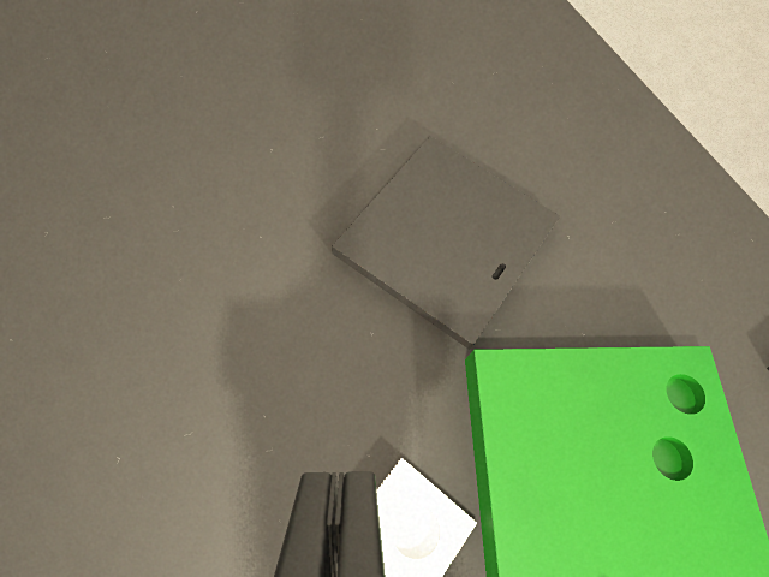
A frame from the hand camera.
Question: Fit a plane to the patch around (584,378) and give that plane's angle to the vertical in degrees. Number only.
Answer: 90

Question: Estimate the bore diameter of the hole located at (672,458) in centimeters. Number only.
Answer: 3

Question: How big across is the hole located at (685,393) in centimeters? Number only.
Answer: 3

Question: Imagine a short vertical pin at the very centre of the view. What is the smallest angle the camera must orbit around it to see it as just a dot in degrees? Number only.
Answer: 23

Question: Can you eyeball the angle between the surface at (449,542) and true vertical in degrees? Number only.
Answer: 90

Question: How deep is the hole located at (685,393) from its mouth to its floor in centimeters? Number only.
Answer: 1

